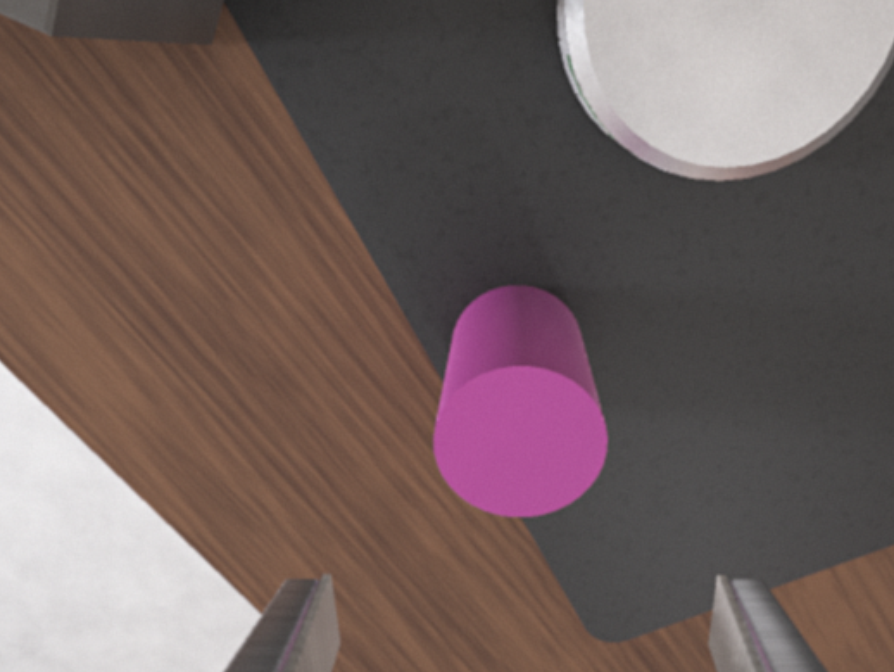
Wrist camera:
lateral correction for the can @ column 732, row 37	Right.
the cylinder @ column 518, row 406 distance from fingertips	54 mm.
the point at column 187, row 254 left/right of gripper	Left.
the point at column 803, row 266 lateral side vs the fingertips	Right.
